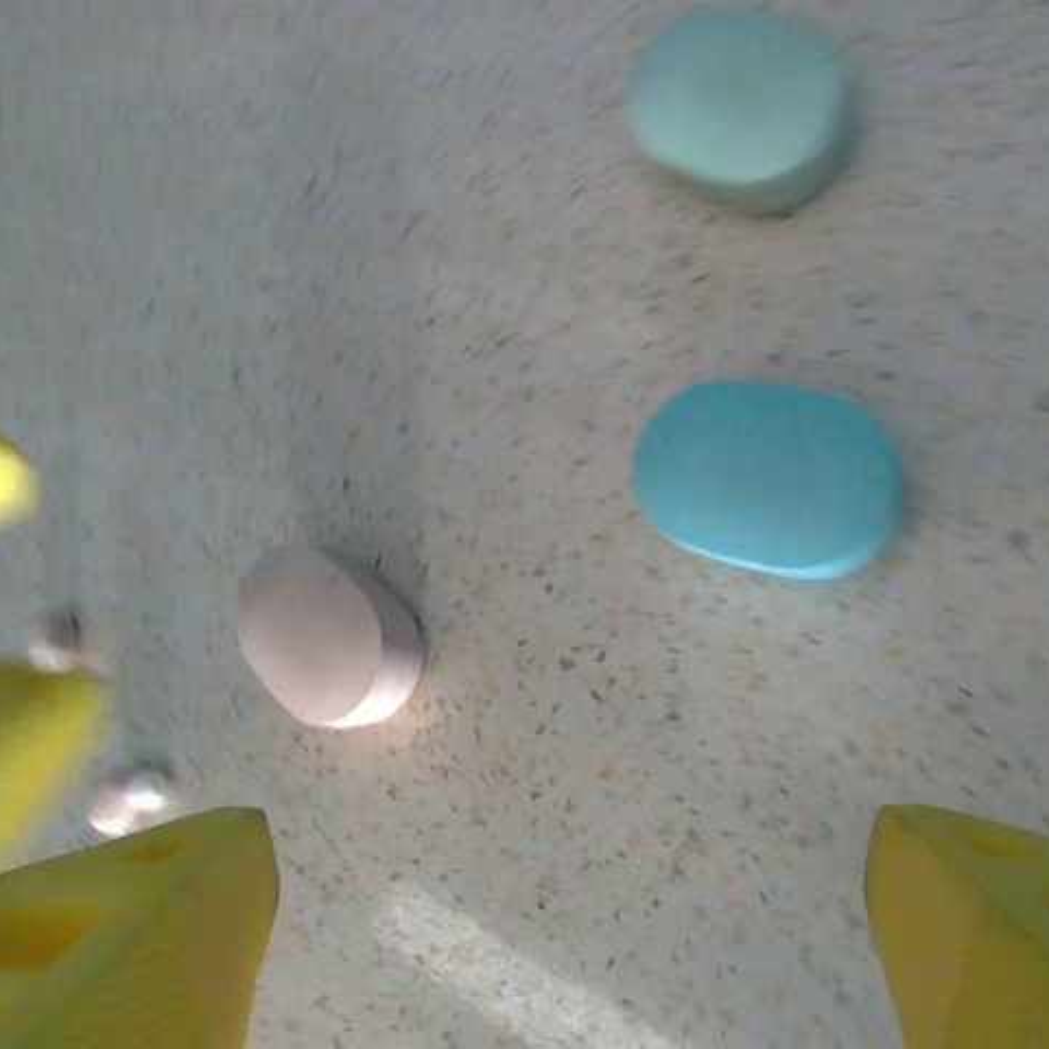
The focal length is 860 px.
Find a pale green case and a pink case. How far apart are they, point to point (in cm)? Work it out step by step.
Pale green case: pixel (739, 105), depth: about 20.6 cm
Pink case: pixel (328, 634), depth: about 23.2 cm
Gap across the image: about 16.9 cm
Depth gap = 23.2 - 20.6 = 2.6 cm
Straight-line distance = sqrt(gap across the image^2 + depth gap^2) = sqrt(16.9^2 + 2.6^2) = 17.1 cm
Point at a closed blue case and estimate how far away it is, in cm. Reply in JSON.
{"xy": [768, 477], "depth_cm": 18.4}
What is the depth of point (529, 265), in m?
0.257
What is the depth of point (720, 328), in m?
0.225
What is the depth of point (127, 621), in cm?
30.7
